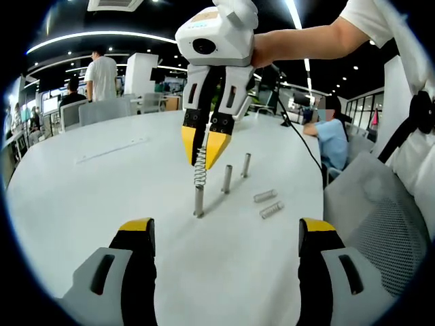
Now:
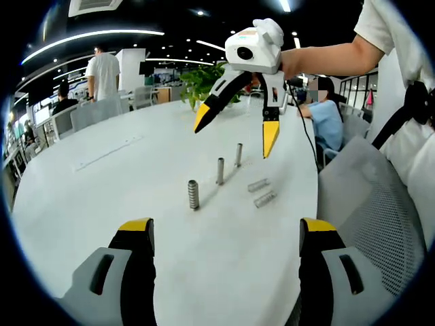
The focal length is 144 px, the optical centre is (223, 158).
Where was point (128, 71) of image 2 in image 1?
[140, 76]
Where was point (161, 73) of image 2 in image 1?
[171, 82]
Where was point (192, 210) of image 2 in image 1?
[195, 217]
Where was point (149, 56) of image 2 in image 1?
[161, 63]
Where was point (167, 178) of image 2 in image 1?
[172, 181]
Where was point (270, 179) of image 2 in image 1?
[276, 191]
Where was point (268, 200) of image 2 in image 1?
[274, 212]
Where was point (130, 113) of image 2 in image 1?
[138, 116]
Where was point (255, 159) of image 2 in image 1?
[262, 170]
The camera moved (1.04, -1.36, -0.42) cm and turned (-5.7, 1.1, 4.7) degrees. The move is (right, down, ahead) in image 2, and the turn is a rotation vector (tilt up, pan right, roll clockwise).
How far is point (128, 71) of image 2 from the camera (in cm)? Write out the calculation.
Match in image 1: (140, 76)
Lens distortion: too large to triangulate
Depth by eye ≈ 382.6 cm
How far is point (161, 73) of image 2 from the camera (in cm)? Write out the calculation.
Match in image 1: (171, 82)
Lens distortion: too large to triangulate
Depth by eye ≈ 510.1 cm
